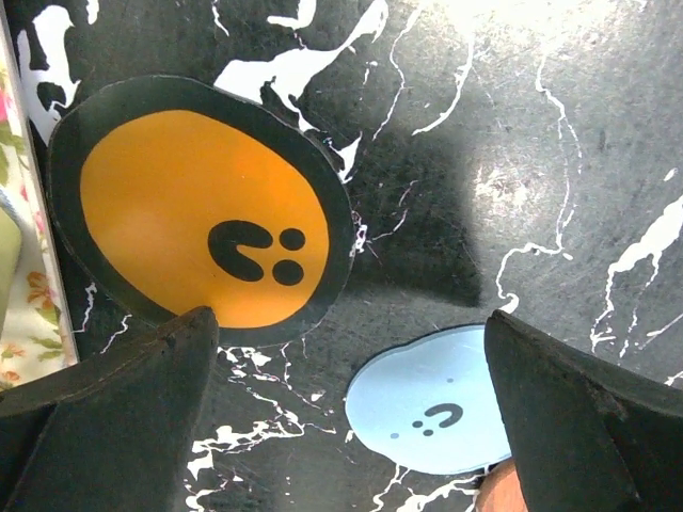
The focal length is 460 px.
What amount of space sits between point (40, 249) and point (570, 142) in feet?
0.507

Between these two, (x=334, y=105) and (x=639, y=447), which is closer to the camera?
(x=639, y=447)

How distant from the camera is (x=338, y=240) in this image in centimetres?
14.1

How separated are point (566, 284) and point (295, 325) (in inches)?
3.63

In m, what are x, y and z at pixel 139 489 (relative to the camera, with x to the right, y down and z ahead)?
(-0.043, 0.049, 0.098)

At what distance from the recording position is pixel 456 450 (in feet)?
0.640

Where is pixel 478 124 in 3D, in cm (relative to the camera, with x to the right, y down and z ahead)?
(3.7, -3.5, 12.3)

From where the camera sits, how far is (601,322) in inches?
6.33

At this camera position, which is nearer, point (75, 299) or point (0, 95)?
point (0, 95)

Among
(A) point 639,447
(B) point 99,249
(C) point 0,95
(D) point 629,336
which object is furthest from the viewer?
(D) point 629,336

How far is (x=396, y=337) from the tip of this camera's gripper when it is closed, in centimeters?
2.4

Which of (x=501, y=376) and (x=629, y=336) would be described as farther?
(x=629, y=336)

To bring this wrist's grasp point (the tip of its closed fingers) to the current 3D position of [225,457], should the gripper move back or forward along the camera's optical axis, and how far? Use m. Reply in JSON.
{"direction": "forward", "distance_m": 0.047}

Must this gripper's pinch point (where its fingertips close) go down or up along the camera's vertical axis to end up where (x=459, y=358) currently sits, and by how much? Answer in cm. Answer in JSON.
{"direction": "down", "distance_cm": 1.8}

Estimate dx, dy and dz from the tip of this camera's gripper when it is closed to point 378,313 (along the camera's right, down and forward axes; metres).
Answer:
(0.010, 0.000, 0.007)

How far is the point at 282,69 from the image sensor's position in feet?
0.378

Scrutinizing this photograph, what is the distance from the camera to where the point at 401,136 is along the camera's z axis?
12.4 cm

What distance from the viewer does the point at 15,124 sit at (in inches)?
4.58

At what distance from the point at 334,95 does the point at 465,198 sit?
0.048 meters

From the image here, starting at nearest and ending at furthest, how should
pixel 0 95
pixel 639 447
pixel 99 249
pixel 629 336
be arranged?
1. pixel 639 447
2. pixel 0 95
3. pixel 99 249
4. pixel 629 336

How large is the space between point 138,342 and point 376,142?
78mm

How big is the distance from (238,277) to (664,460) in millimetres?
118

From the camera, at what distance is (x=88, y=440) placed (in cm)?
7.9

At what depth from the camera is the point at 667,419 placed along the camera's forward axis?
6.1 cm

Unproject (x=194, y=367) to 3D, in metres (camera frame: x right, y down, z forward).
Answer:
(-0.041, 0.031, 0.130)

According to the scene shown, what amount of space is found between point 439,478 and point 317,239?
13.7cm

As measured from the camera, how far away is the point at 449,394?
6.96 inches
